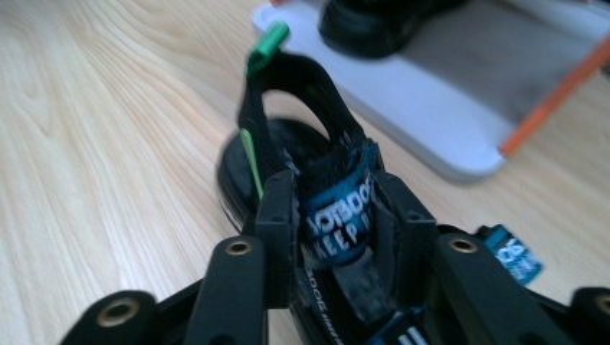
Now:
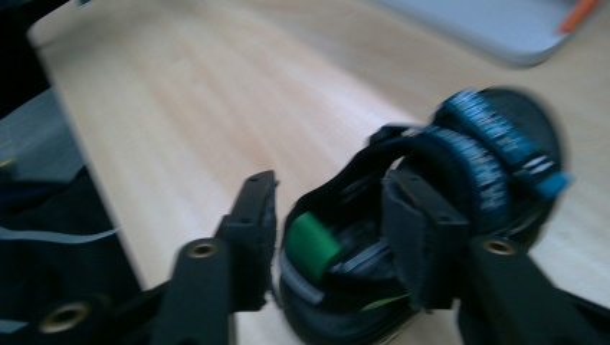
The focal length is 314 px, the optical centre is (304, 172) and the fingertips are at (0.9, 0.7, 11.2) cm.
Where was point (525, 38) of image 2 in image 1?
[465, 151]
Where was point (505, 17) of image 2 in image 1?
[444, 122]
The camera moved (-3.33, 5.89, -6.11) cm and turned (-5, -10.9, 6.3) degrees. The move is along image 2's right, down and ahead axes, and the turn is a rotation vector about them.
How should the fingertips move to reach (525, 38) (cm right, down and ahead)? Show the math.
Same point in image 1: (465, 151)
Lens distortion: small
With the camera's turn undone = (465, 151) rotated by (5, 10.9, -6.3) degrees = (547, 95)
Shift in y = 95 - 38 = 57 px
Pixels from centre = 95 - 172 = -77 px
Depth = (focal length · move down - pixels from centre · move ahead) / shift = (314 · 5.89 - (-77) · (-6.11)) / 57 = (1849.46 - 470.47) / 57 = 1378.99 / 57 = 24.2 cm
Right of the camera ≈ 17.3 cm
Down from the camera ≈ -10.5 cm
Offset = (right, down, depth) - fingertips = (17.3, -10.5, 24.2) - (0.9, 0.7, 11.2) = (16.4, -11.2, 13.0) cm
Is that point where the fingertips would close? no
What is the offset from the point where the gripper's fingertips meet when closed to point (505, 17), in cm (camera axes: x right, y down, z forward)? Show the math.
Same point in image 1: (444, 122)
Lens distortion: small
With the camera's turn undone = (444, 122) rotated by (5, 10.9, -6.3) degrees = (518, 65)
Shift in y = 65 - 17 = 48 px
Pixels from centre = 65 - 172 = -107 px
Depth = (focal length · move down - pixels from centre · move ahead) / shift = (314 · 5.89 - (-107) · (-6.11)) / 48 = (1849.46 - 653.77) / 48 = 1195.69 / 48 = 24.9 cm
Right of the camera ≈ 16.1 cm
Down from the camera ≈ -12.4 cm
Offset = (right, down, depth) - fingertips = (16.1, -12.4, 24.9) - (0.9, 0.7, 11.2) = (15.2, -13.1, 13.7) cm
Is that point where the fingertips would close? no
